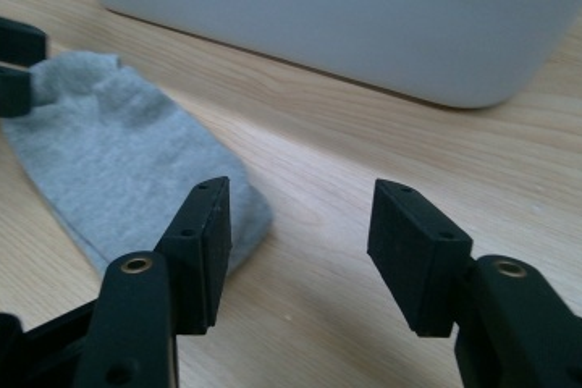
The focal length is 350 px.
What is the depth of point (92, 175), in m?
0.18
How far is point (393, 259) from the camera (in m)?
0.09
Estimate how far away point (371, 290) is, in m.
0.13
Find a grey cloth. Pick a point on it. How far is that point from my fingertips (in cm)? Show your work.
Where the fingertips would meet: pixel (300, 214), depth ≈ 11.2 cm
Grey cloth: pixel (117, 152), depth ≈ 18.1 cm
Ahead = object depth - fingertip depth = 18.1 - 11.2 = 6.9 cm
Right of the fingertips ≈ -8.9 cm
Down from the fingertips ≈ -2.8 cm
Straight-line distance = √(ahead² + right² + down²) = √(6.9² + (-8.9)² + (-2.8)²) = 11.6 cm
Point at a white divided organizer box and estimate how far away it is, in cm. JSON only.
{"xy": [455, 52], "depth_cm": 13.9}
